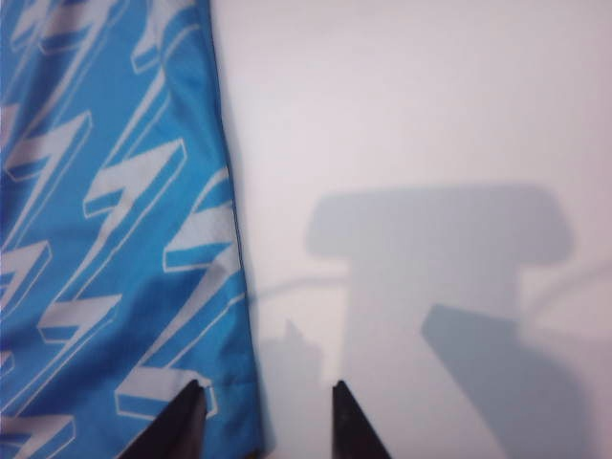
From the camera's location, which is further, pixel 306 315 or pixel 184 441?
pixel 306 315

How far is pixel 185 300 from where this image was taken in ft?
0.657

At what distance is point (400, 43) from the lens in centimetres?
15.6

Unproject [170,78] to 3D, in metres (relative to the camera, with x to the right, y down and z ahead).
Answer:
(-0.066, -0.070, 0.205)

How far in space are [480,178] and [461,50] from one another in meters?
0.044

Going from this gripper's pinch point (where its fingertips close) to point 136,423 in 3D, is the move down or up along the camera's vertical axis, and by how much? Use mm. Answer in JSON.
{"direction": "down", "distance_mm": 59}

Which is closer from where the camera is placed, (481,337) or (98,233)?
(481,337)

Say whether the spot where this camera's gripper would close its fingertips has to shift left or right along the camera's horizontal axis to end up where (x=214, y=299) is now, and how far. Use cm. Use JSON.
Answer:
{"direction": "left", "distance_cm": 3.3}

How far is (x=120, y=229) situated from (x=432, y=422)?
0.595ft

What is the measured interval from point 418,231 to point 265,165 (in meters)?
0.074

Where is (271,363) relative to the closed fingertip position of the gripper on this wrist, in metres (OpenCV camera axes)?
(-0.007, 0.018, 0.080)

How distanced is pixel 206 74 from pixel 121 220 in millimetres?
94

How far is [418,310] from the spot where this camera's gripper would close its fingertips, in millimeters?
66

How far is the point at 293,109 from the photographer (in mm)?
180

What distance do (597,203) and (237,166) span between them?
0.136 meters

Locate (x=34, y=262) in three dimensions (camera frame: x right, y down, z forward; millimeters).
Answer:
(-181, 22, 285)

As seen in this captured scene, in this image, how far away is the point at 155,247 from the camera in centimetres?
21.4

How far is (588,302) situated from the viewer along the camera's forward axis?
0.387ft

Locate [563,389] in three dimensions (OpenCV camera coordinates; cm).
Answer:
(6.9, 4.4, 12.0)

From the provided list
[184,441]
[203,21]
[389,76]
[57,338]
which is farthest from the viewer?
[57,338]

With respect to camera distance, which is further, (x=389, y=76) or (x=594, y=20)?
(x=389, y=76)

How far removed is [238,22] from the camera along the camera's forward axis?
0.663 ft

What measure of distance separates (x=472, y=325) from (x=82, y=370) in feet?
0.694

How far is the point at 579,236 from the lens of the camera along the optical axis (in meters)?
0.120

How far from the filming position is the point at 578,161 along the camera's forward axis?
0.401ft

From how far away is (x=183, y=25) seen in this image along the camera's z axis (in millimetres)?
199

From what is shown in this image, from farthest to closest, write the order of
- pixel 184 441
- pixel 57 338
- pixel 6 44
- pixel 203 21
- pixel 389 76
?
1. pixel 6 44
2. pixel 57 338
3. pixel 203 21
4. pixel 389 76
5. pixel 184 441
